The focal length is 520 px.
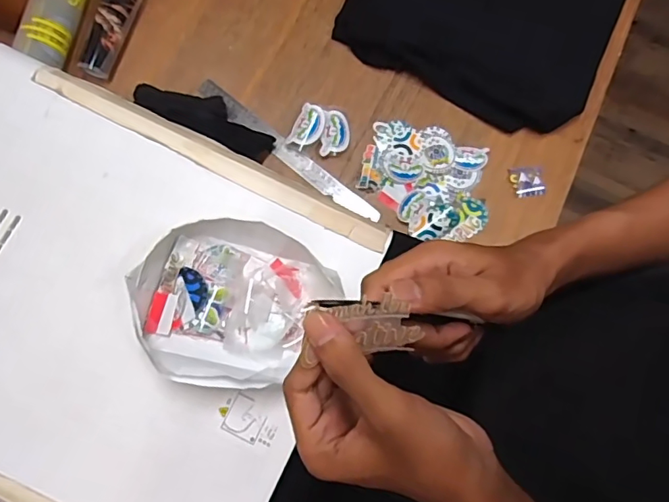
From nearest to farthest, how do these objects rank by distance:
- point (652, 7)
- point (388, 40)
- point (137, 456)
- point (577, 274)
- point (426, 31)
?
point (577, 274), point (137, 456), point (388, 40), point (426, 31), point (652, 7)

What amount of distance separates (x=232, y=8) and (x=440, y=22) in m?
0.332

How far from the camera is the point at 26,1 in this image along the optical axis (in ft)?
2.394

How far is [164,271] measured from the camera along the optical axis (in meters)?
0.527

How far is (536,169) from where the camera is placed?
2.456ft

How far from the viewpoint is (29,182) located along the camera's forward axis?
552 mm

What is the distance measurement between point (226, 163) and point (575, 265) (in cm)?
36.9

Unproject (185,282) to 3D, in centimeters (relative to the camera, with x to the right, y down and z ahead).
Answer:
(-14.7, 3.1, 52.0)

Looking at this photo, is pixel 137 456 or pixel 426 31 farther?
pixel 426 31

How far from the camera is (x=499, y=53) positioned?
837 millimetres

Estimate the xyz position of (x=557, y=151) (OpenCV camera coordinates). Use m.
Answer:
(0.332, -0.148, 0.757)

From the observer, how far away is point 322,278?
1.772ft

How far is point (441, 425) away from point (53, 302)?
1.392 ft

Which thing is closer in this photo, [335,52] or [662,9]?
[335,52]

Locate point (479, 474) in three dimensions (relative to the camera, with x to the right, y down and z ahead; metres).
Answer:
(0.077, 0.119, 0.279)

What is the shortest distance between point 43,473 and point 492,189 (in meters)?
0.627

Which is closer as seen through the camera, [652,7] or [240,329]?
[240,329]

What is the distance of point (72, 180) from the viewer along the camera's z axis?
1.813 ft

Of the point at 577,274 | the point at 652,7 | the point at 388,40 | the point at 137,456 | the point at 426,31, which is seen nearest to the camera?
the point at 577,274

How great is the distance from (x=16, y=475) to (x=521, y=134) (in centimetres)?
73.5

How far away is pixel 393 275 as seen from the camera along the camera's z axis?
12.22 inches

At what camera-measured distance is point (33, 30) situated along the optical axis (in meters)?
0.715

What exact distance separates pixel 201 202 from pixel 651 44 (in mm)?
1779
